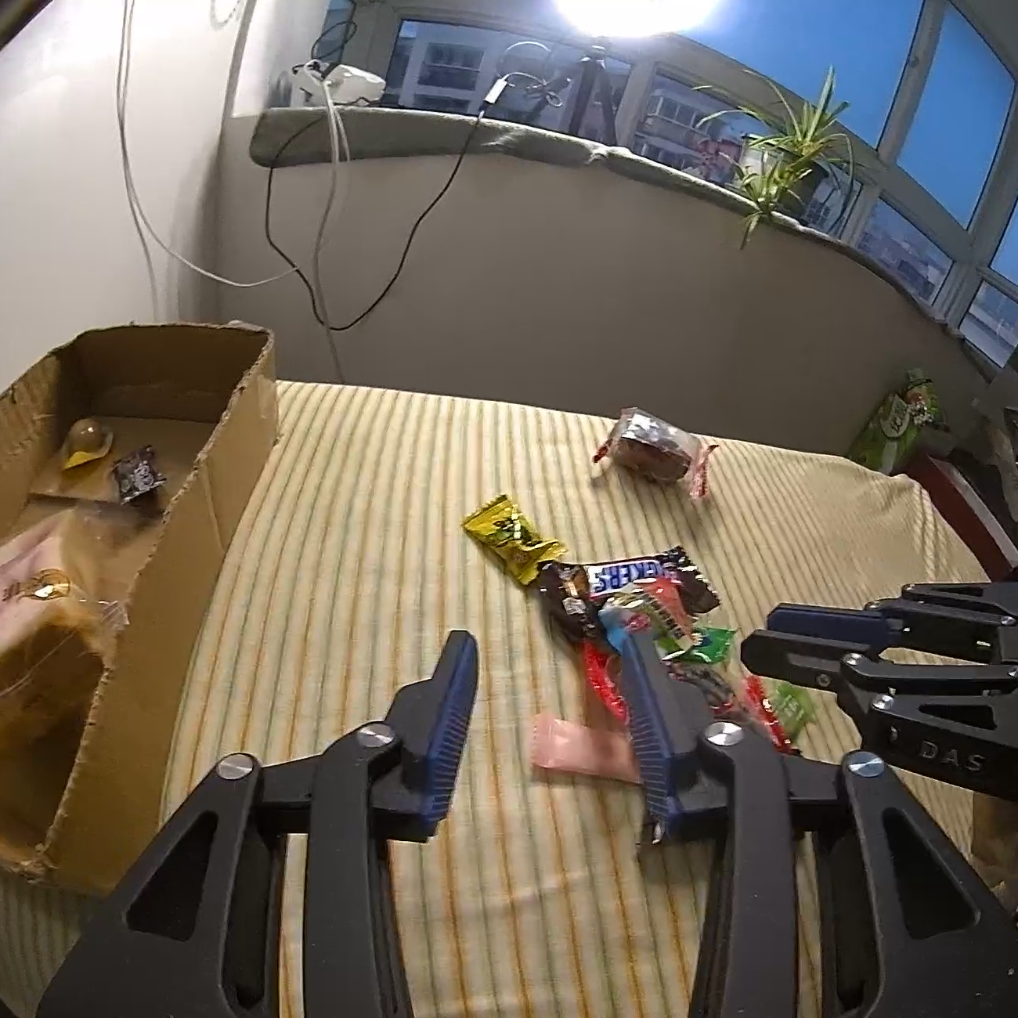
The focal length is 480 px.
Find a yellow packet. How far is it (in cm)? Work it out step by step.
Pixel: (507, 535)
Endpoints: (495, 556), (530, 520)
Apparent span = √((530 − 495)² + (556 − 520)²) = 50 px
Actual span ≈ 2.5 cm
Distance = focal length × actual span ÷ apparent span = 480 × 2.5 ÷ 50 = 24.0 cm
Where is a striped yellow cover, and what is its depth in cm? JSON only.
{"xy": [370, 550], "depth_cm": 21.0}
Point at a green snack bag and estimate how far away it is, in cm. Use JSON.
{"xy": [900, 418], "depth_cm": 75.6}
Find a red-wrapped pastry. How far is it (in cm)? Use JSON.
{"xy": [653, 448], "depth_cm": 27.5}
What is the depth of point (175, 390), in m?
0.216
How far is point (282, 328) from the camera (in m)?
0.543
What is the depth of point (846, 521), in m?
0.334
